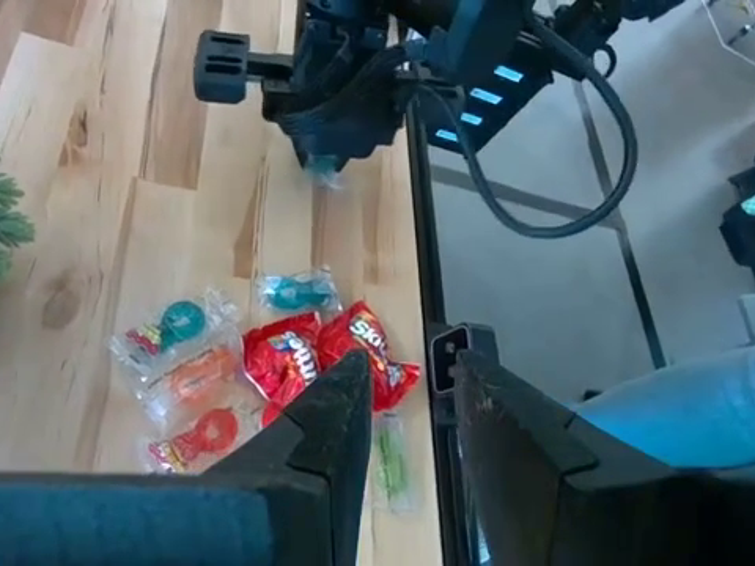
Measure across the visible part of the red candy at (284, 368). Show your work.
Physical span ≈ 4.3 cm
Opposite edges: (252, 379), (316, 359)
Span in the image = sqrt((316 - 252)^2 + (379 - 359)^2) = 67 px
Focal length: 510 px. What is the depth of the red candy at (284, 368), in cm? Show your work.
Distance from the camera = focal length * physical span / span in the image = 510 * 4.3 / 67 = 32.7 cm
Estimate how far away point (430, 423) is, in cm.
37.8
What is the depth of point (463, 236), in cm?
169.3
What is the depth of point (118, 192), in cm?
34.3
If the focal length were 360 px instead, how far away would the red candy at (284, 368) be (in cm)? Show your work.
Distance from the camera = focal length * physical span / span in the image = 360 * 4.3 / 67 = 23.1 cm
